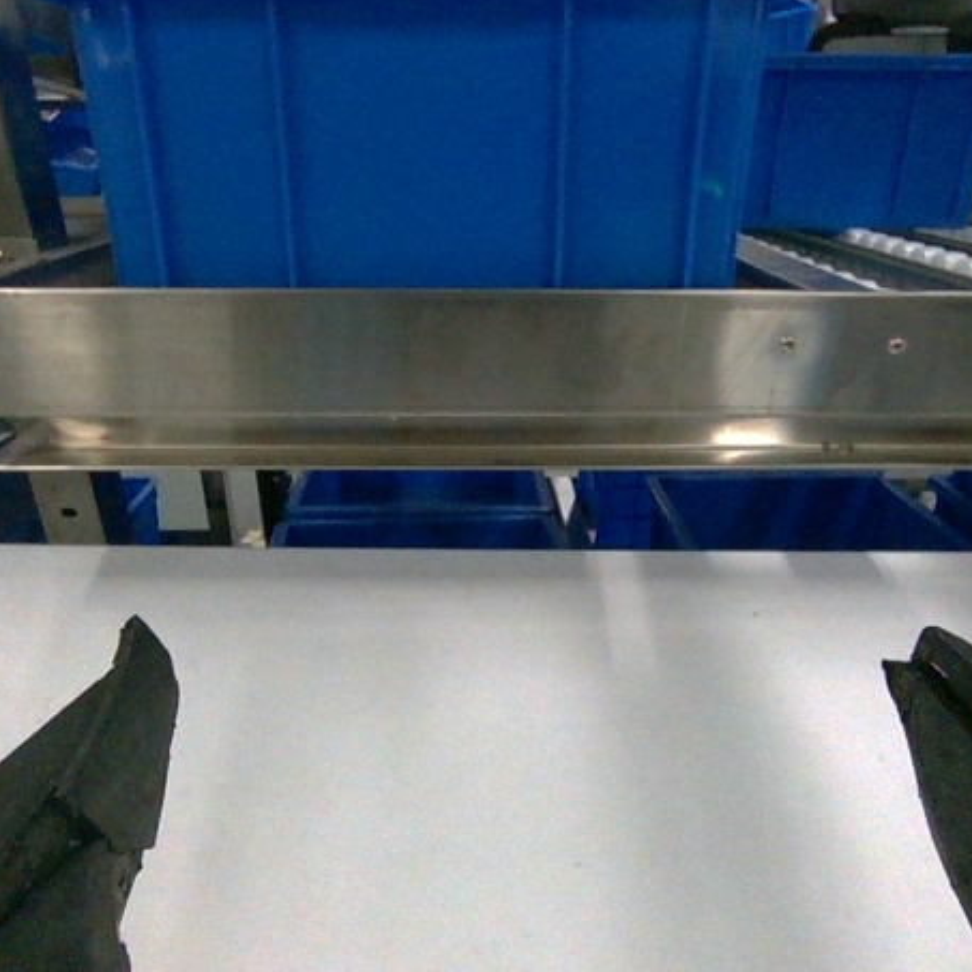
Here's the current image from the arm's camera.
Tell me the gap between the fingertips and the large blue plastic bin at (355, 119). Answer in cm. 37.7
